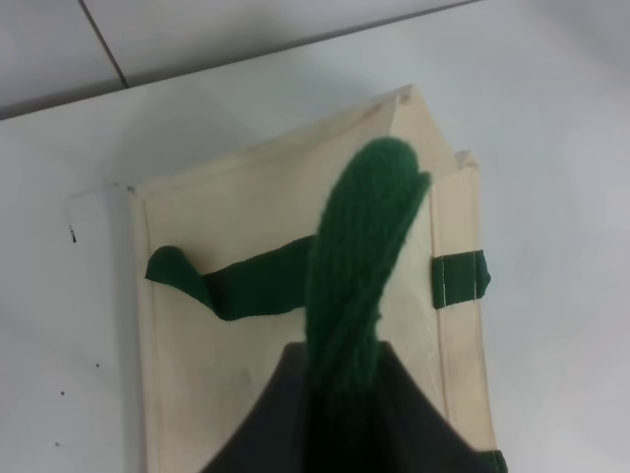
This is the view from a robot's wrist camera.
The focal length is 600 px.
The depth of the surface at (160, 66) is 46.3 centimetres.
Measured point to point, the surface at (118, 268) and the surface at (398, 59) are 26.1 centimetres apart.
The distance from the camera to the surface at (118, 268) is 45.3 centimetres.
